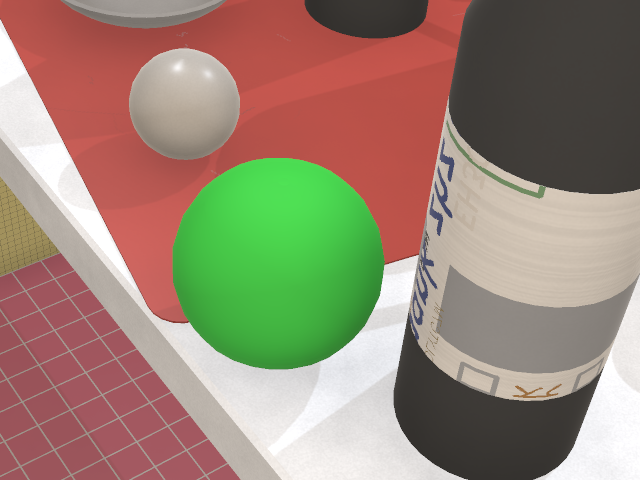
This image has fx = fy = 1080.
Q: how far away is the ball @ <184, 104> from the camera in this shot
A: Its depth is about 15.8 inches.
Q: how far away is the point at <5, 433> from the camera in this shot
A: Its depth is about 45.5 inches.
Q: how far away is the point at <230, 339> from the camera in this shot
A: Its depth is about 12.6 inches.
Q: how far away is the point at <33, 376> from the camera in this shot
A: Its depth is about 47.8 inches.
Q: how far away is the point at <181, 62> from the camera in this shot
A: Its depth is about 15.9 inches.
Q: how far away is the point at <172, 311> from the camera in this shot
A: Its depth is about 14.5 inches.
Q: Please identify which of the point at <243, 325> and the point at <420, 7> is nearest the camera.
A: The point at <243, 325> sits closer.
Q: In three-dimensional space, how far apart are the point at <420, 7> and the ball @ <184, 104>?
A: Roughly 6.2 inches in a straight line.
